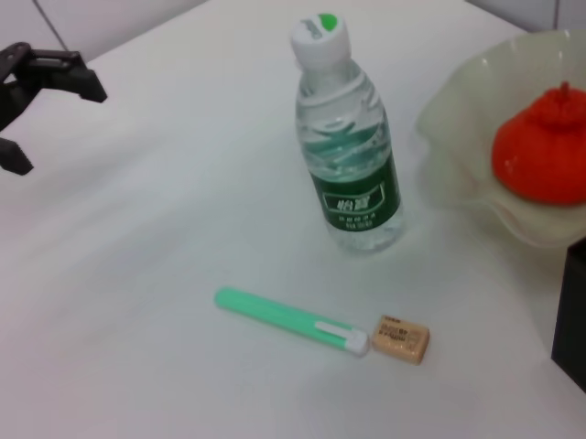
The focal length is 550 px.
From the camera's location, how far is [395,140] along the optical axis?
0.498 m

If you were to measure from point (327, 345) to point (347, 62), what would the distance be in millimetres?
187

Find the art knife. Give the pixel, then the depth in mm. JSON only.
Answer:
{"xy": [285, 321], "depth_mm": 392}

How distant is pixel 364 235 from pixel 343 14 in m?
0.362

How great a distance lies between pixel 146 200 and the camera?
1.743 feet

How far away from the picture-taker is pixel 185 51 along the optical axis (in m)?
0.702

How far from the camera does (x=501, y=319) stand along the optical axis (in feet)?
1.183

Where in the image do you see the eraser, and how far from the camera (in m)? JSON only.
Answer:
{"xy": [399, 337], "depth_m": 0.357}

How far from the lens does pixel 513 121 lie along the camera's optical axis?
0.402 metres

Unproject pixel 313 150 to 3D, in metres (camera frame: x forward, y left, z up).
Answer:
(0.354, -0.009, 0.045)

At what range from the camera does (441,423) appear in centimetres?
32.8

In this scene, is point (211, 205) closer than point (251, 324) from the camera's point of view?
No

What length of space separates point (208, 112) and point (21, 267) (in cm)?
24.1

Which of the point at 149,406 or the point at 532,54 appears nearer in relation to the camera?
the point at 149,406

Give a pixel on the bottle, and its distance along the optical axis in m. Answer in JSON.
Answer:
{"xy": [347, 183], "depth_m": 0.363}

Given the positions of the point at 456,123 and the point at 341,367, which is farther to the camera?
the point at 456,123

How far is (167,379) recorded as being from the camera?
1.302 feet

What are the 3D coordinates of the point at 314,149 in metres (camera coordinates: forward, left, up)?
(0.352, -0.010, 0.045)

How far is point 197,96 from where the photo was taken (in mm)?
628
